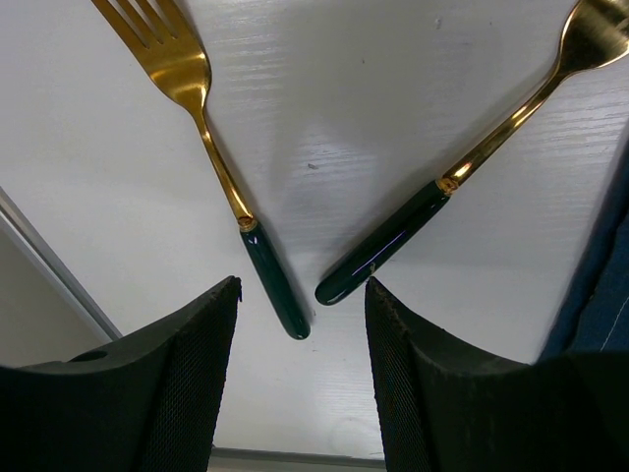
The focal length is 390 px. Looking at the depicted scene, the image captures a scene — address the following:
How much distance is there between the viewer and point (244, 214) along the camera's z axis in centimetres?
16.6

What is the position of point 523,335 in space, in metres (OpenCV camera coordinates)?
(0.111, 0.051, 0.204)

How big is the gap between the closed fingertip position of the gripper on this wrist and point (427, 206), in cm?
5.8

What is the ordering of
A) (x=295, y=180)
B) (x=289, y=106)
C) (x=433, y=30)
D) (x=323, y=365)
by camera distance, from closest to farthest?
1. (x=433, y=30)
2. (x=289, y=106)
3. (x=295, y=180)
4. (x=323, y=365)

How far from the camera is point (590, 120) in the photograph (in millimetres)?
127

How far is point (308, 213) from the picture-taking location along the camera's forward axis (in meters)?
0.17

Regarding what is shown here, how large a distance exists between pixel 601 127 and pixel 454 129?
4.8 centimetres

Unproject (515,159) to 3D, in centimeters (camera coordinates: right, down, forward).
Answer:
(7.3, -2.9, 14.0)

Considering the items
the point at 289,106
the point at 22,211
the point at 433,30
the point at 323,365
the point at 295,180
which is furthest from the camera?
the point at 323,365

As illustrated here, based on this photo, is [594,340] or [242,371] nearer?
[594,340]

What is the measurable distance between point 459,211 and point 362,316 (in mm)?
82

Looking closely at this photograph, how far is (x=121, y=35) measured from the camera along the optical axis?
0.12 m

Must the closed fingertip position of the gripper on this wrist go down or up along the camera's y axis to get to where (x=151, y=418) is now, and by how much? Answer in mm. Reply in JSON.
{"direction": "down", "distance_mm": 18}

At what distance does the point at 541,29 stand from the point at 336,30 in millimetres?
60

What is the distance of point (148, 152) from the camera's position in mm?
158

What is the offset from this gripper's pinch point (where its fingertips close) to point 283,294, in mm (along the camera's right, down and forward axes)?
(-9, 11, 43)

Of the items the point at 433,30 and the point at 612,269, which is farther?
the point at 612,269

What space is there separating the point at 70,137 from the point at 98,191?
0.03 m

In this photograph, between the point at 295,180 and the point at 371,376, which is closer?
the point at 295,180

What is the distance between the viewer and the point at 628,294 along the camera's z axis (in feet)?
0.56

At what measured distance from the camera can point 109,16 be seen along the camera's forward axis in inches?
4.76

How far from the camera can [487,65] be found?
120mm

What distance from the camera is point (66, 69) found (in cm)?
13.8

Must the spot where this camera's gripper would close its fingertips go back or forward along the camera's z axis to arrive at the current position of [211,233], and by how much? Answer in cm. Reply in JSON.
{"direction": "forward", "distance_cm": 3.4}

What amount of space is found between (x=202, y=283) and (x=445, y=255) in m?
0.13

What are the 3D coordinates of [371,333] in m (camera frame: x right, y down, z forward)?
(0.019, 0.031, 0.129)

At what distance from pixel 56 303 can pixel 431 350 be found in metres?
0.28
